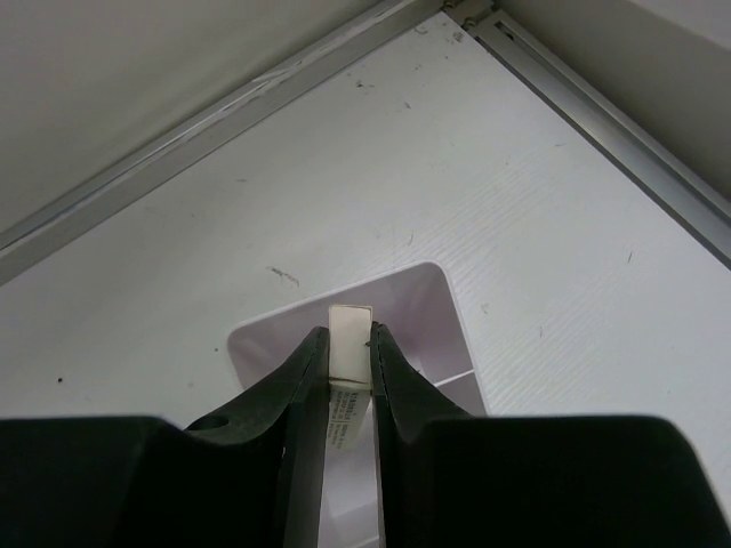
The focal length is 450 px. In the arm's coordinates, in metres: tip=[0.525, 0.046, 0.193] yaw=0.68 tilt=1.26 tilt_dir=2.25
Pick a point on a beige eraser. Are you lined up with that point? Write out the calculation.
Beige eraser: at (348, 321)
Where the gripper would land, going straight down: (351, 335)
Gap right in the picture ≈ 0.001 m
Gap up in the picture ≈ 0.001 m
Picture right, in the arm's axes = (cos(yaw), sin(yaw)) = (cos(0.68), sin(0.68)) = (0.778, 0.629)
Picture up, in the arm's axes = (-sin(yaw), cos(yaw)) = (-0.629, 0.778)
Move = gap right × picture right + gap up × picture up = 0.001 × (0.778, 0.629) + 0.001 × (-0.629, 0.778) = (0.000, 0.001) m
Target = tip + move = (0.525, 0.046) + (0.000, 0.001) = (0.525, 0.047) m
Length of the move = √(0.000² + 0.001²) = 0.001 m
Lined up (within 0.02 m)? 0.001 < 0.02, so yes
